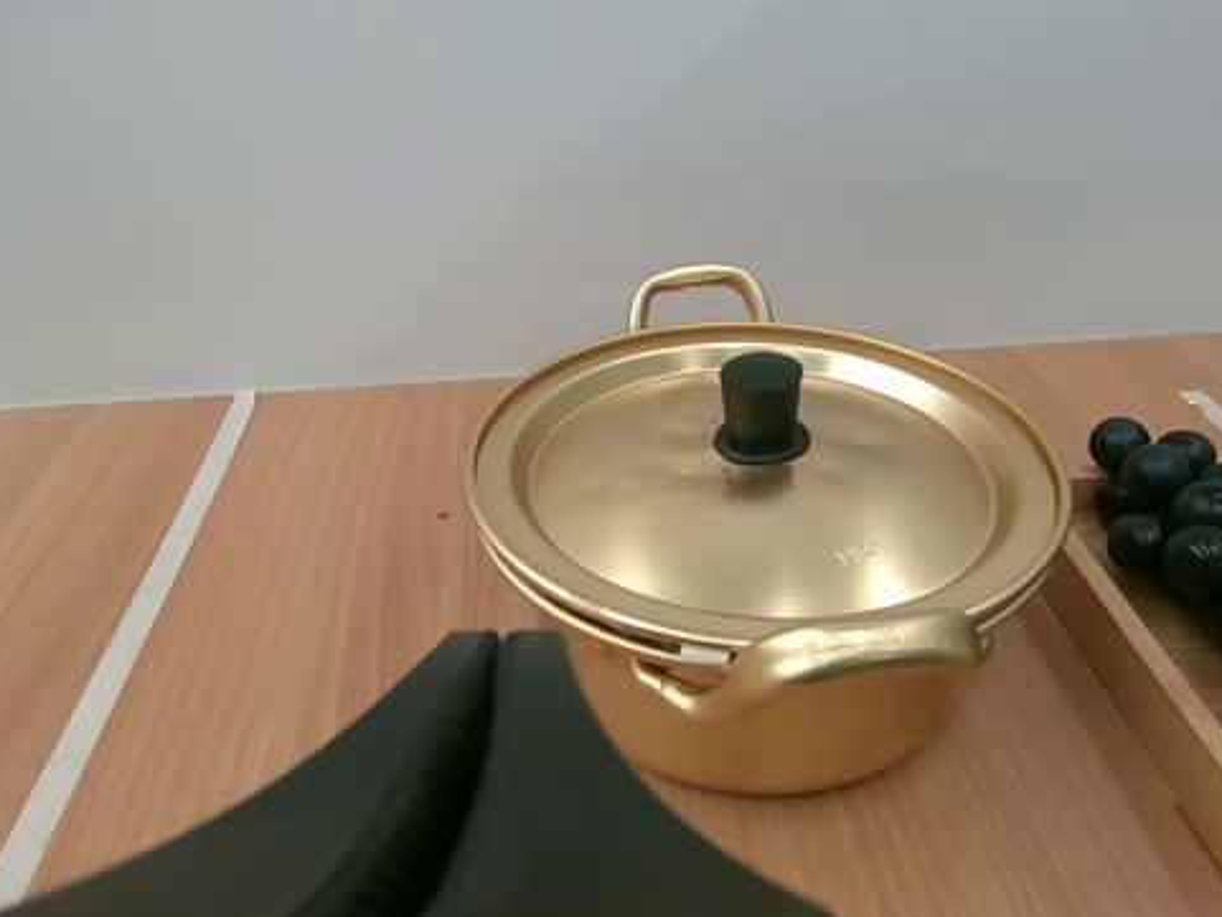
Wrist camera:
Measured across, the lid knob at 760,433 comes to 2.0 cm.
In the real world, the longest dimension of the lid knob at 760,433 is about 3.1 cm.
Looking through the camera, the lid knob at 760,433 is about 27.6 cm away.
